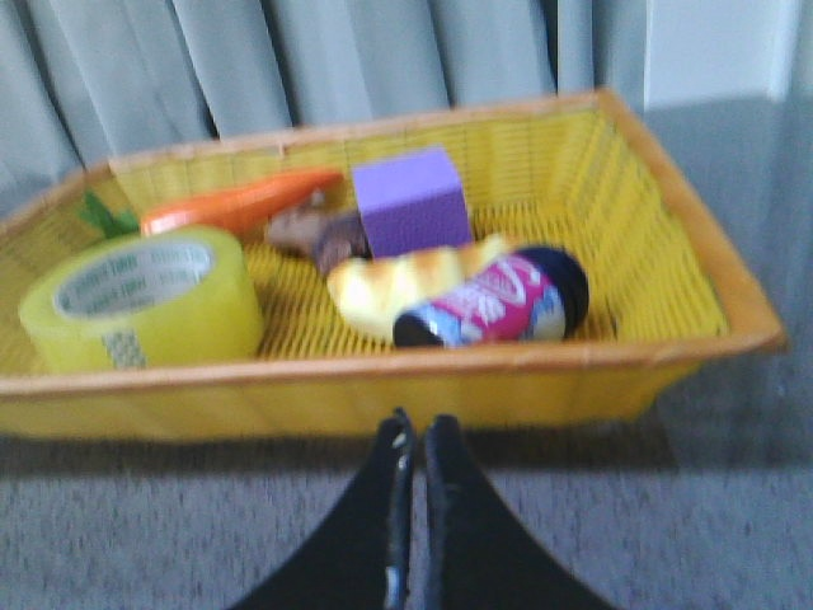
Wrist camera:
In image coordinates, is the tape located right or left of the yellow basket near (568,172)? -> left
which direction does the orange toy carrot need to be dragged to reach the yellow basket near (568,172), right or left? -> right
Which way along the image's horizontal axis does the yellow basket near (568,172) need to go to meet the pale yellow croissant-shaped toy? Reply with left or right. -> left
Quick one: in the image, is the purple block near (410,200) right of the tape or left of it? -> right
i'm wondering: would 10 cm forward leave the fingertips short of the pale yellow croissant-shaped toy? (yes/no) -> yes
Is 10 cm forward too far, in the sense that the gripper's fingertips would go past the tape? (yes/no) -> no
